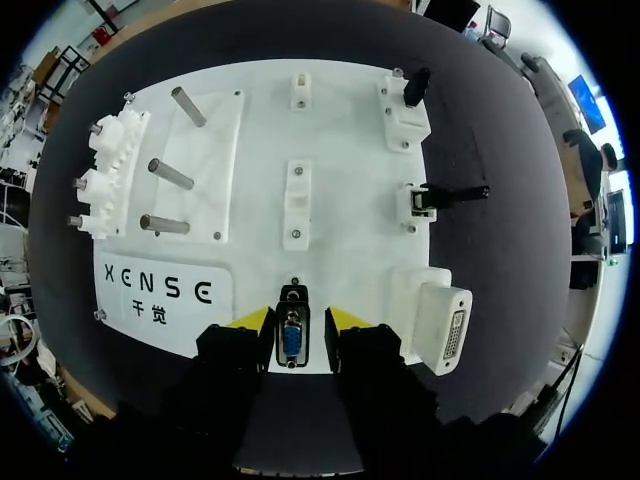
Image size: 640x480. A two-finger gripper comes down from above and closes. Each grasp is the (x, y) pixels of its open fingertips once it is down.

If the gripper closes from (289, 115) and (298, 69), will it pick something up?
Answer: Yes

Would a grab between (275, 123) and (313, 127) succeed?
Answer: No

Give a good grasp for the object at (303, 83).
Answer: [[278, 89], [324, 93]]

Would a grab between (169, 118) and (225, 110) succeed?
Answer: Yes

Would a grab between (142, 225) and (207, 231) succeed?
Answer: No

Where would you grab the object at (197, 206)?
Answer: [[137, 174], [241, 166]]

